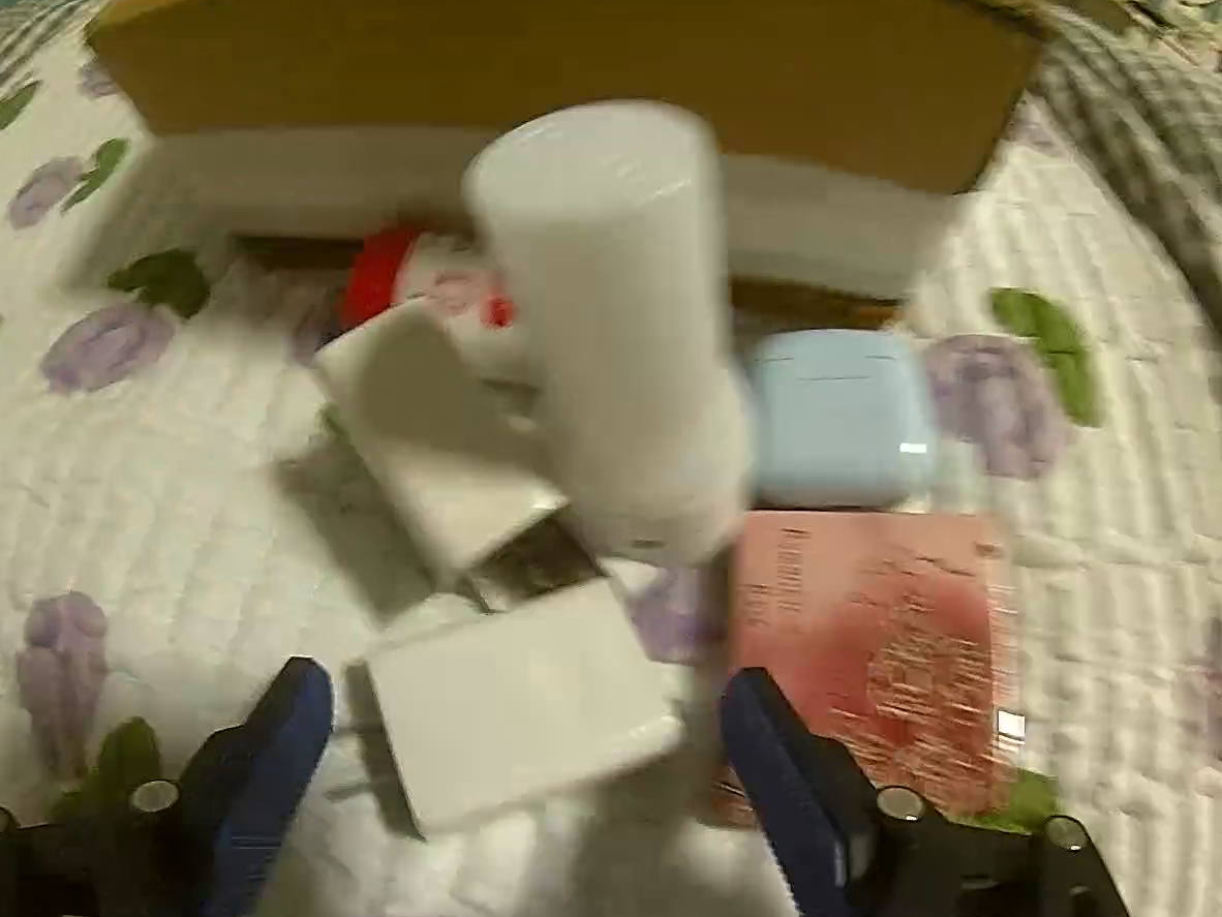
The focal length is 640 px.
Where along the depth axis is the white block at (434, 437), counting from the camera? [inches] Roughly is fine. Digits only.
5
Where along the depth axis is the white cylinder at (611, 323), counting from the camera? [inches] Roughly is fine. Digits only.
3
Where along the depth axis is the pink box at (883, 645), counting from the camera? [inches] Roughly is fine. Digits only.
5
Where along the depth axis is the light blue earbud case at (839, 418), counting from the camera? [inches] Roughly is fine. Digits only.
5
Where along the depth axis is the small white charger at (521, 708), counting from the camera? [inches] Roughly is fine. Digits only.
4
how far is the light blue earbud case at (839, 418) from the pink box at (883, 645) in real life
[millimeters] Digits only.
52
